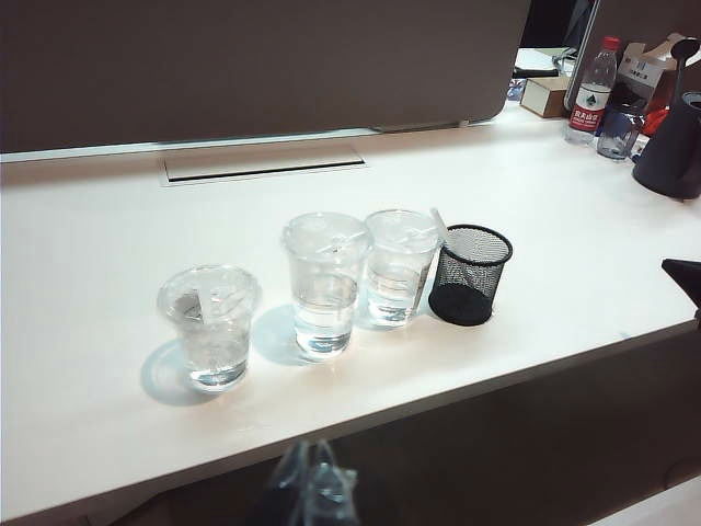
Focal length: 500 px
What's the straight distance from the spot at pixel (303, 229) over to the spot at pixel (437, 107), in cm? 76.4 cm.
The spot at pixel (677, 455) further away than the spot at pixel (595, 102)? Yes.
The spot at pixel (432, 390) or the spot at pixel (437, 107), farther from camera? The spot at pixel (437, 107).
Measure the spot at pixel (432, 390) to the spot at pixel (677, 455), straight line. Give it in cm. 124.1 cm.
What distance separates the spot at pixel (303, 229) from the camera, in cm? 50.8 cm.
